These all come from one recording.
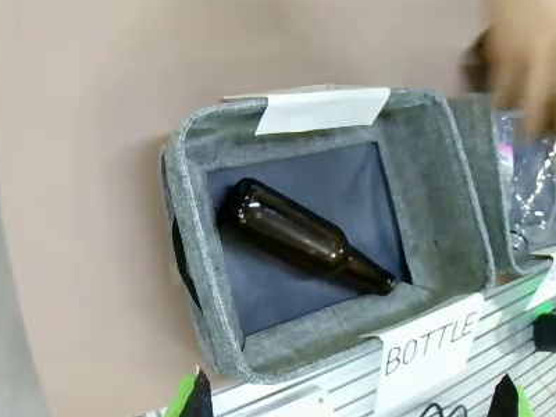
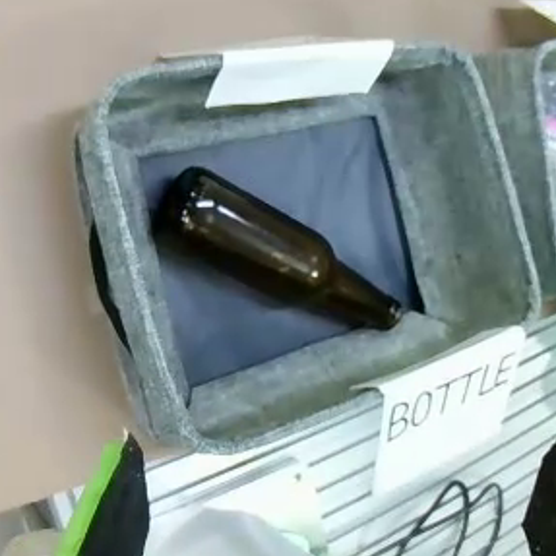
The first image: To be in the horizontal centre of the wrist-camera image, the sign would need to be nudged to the left.
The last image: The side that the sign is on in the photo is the right.
